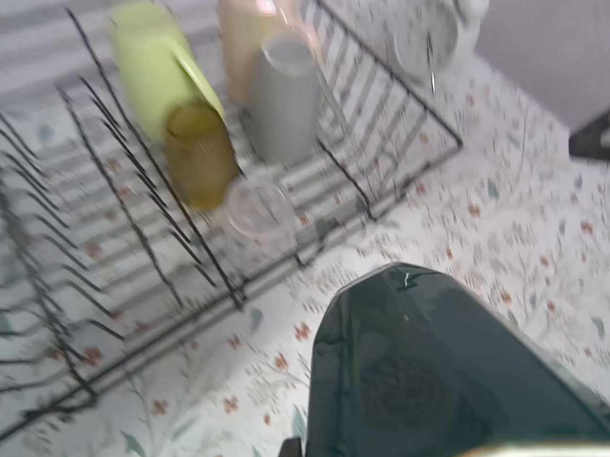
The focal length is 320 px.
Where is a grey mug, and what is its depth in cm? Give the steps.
Position in the image: (289, 87)
Endpoints: (250, 114), (324, 79)
Apparent size = sqrt((324 - 250)^2 + (114 - 79)^2) = 82 px
Actual size: about 8.8 cm
Distance from the camera = focal length * actual size / apparent size = 320 * 8.8 / 82 = 34.3 cm
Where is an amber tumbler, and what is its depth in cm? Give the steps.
Position in the image: (199, 147)
Endpoints: (168, 165), (231, 146)
Apparent size = sqrt((231 - 168)^2 + (165 - 146)^2) = 66 px
Actual size: about 6.1 cm
Distance from the camera = focal length * actual size / apparent size = 320 * 6.1 / 66 = 29.6 cm
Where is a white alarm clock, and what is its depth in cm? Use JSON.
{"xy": [436, 25], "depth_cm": 45.0}
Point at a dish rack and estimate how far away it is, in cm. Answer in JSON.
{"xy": [55, 271], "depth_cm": 32.9}
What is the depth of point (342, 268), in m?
0.371
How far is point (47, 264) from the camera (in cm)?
33.1
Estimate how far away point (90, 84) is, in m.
0.439
